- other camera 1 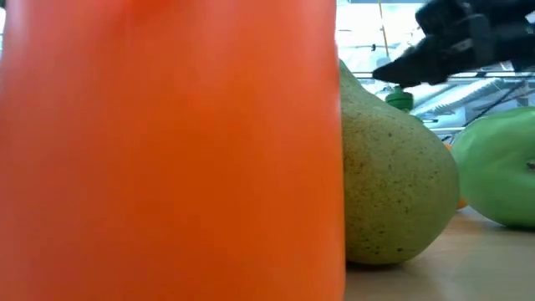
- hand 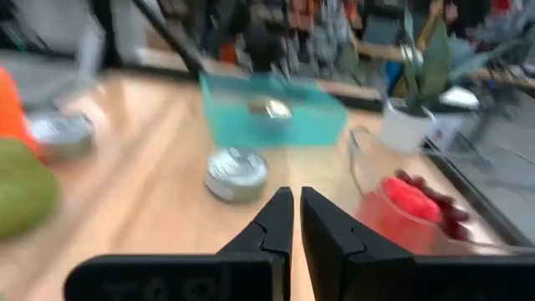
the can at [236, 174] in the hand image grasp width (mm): 76
